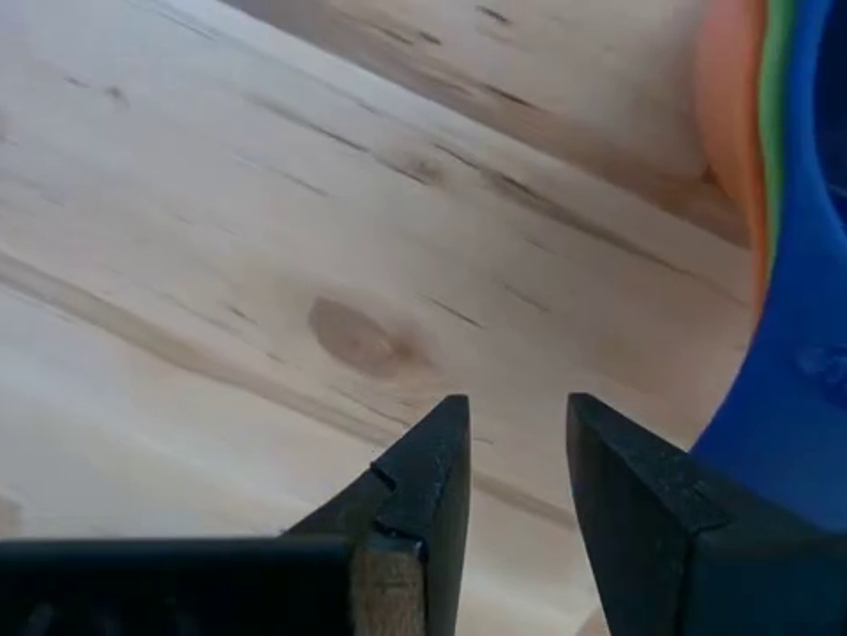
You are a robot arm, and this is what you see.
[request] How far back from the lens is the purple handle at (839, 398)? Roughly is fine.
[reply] 0.08 m
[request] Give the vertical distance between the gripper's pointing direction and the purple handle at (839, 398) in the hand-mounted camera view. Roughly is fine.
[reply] 0.02 m up
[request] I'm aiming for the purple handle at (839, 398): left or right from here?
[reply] Right
